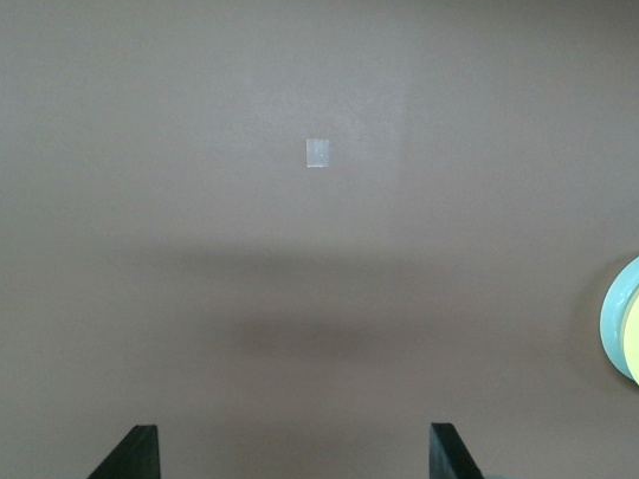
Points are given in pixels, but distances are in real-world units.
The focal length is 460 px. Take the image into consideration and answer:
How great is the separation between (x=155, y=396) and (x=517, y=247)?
1.511 feet

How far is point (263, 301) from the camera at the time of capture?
0.527 m

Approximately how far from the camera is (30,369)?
53.3 cm

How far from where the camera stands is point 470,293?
0.531 m

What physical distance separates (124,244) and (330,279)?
0.236m

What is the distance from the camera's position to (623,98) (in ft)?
1.661

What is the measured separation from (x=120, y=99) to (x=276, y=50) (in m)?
0.175

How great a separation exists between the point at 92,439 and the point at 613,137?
70.3cm

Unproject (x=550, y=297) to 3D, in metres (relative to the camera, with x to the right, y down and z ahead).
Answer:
(0.273, 0.069, 0.534)

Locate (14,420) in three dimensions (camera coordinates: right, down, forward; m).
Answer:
(-0.367, 0.218, 0.540)

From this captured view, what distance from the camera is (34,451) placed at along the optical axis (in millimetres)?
546

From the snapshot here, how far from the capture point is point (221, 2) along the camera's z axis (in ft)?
1.596

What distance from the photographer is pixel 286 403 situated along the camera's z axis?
0.543 metres

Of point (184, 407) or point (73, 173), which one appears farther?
point (184, 407)

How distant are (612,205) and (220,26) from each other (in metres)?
0.477

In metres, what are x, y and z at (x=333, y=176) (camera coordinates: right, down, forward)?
(0.015, -0.069, 0.511)

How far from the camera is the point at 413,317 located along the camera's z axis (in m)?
0.533

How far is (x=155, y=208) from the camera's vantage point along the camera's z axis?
512mm

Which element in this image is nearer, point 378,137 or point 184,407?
point 378,137

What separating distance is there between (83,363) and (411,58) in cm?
50.8

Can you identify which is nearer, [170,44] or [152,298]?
[170,44]
